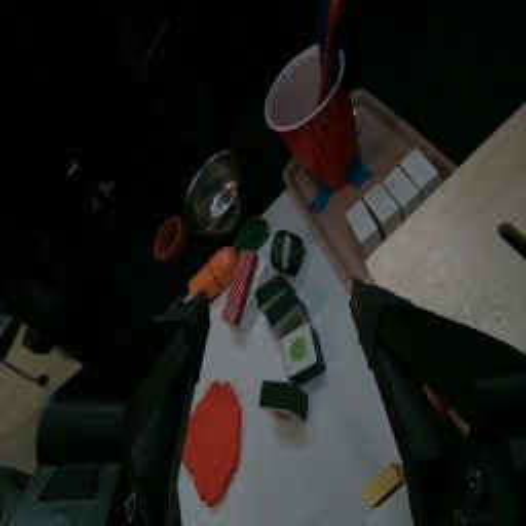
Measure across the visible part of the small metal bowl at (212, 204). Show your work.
Real size ≈ 12.4 cm
Edges: (211, 159), (211, 235)
Size in pixels = 235 - 159 = 76 px
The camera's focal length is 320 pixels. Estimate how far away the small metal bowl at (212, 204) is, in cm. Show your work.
Distance from the camera = focal length × real size / size in pixels = 320 × 12.4 / 76 = 52.2 cm
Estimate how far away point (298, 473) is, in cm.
31.1
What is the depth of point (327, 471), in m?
0.297
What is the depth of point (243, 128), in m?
0.620
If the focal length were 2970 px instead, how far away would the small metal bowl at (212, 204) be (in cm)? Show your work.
Distance from the camera = focal length × real size / size in pixels = 2970 × 12.4 / 76 = 484.6 cm
